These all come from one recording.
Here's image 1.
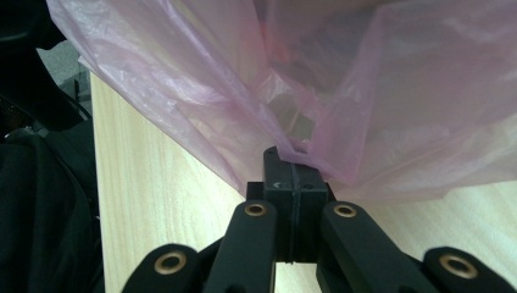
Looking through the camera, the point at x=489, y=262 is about 141 mm away.
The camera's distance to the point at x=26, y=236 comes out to 267 mm.
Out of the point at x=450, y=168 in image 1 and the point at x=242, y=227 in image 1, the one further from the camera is the point at x=450, y=168 in image 1.
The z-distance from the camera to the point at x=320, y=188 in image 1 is 80 mm.
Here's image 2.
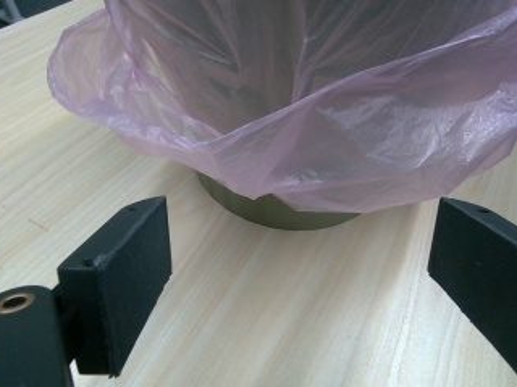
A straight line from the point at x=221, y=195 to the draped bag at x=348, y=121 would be 125 mm long.
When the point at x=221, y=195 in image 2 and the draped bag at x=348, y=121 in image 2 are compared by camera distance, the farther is the point at x=221, y=195 in image 2.
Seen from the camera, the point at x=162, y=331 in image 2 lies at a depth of 202 mm.
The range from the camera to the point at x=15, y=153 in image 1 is 327 mm.
